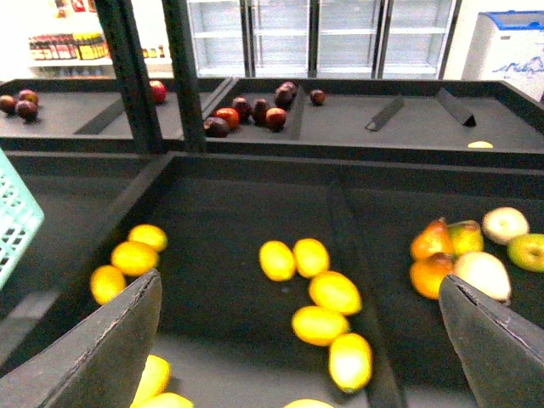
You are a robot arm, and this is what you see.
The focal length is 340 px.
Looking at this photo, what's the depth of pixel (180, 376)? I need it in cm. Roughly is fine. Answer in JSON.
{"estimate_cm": 49}
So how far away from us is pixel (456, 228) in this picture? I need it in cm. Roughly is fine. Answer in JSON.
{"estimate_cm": 67}
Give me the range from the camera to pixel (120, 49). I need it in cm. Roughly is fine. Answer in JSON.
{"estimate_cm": 79}
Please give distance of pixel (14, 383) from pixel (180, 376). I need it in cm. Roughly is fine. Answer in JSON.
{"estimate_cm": 49}
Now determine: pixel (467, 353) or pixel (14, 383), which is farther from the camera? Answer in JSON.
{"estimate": "pixel (467, 353)"}
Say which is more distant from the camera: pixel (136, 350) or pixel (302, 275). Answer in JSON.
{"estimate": "pixel (302, 275)"}
